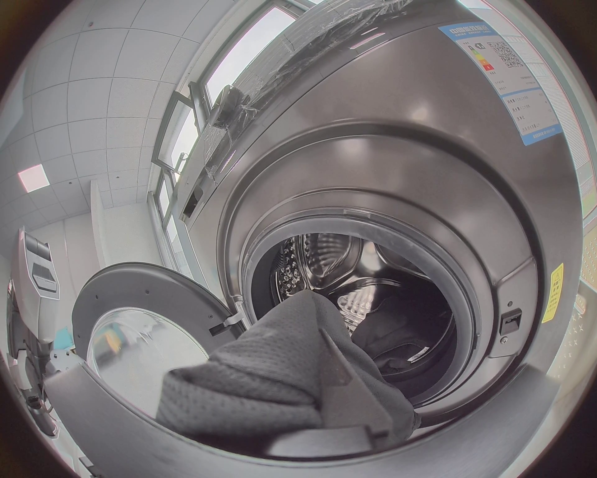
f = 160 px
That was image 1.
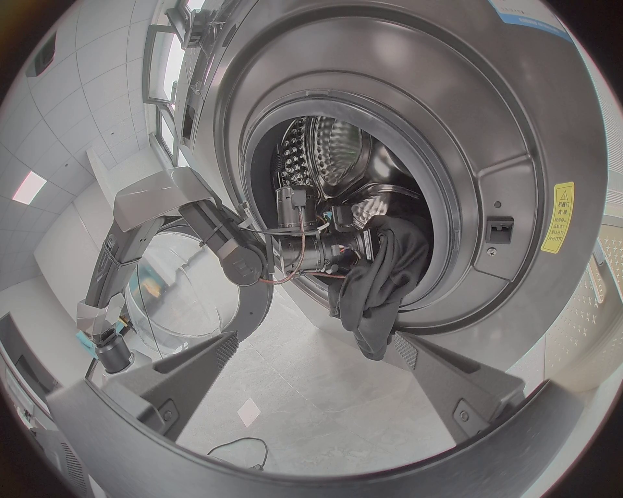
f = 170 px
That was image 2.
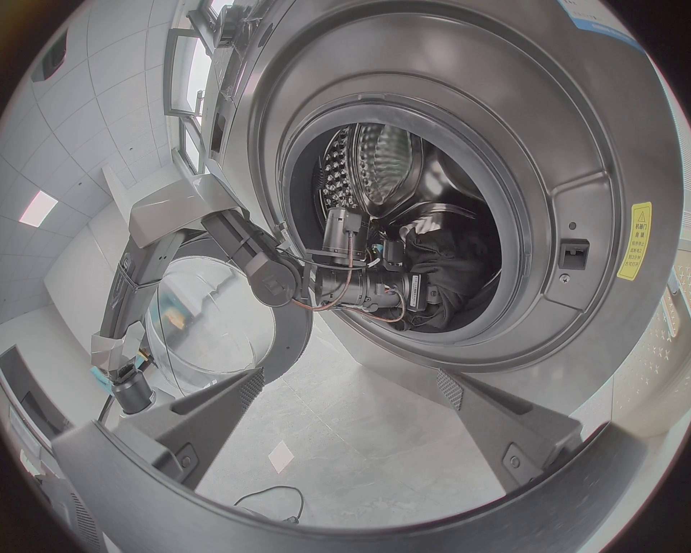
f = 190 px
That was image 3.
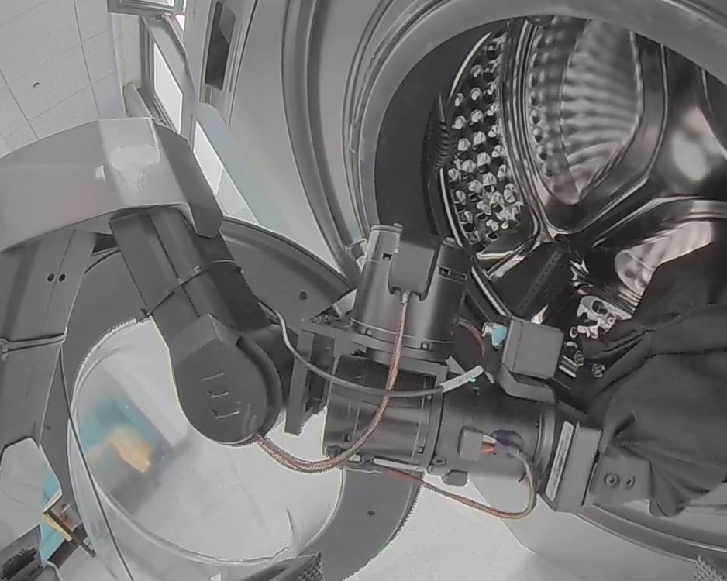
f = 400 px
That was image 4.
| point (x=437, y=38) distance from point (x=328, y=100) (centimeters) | 12.0 |
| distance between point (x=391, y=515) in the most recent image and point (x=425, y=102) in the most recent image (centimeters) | 38.2 |
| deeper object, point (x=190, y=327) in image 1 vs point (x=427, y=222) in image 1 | point (x=190, y=327) in image 1 |
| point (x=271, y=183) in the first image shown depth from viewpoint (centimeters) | 16.8 |
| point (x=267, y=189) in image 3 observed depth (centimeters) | 27.8 |
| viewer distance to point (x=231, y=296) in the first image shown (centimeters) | 30.3 |
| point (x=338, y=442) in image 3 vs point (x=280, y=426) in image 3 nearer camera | point (x=338, y=442) in image 3 |
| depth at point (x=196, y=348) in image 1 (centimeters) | 23.1 |
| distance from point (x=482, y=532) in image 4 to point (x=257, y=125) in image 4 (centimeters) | 70.8 |
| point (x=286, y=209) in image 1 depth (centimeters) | 16.8 |
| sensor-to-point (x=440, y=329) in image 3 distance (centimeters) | 24.1 |
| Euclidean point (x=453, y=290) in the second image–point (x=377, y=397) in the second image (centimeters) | 41.9 |
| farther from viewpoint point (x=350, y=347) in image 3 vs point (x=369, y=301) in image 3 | point (x=350, y=347) in image 3 |
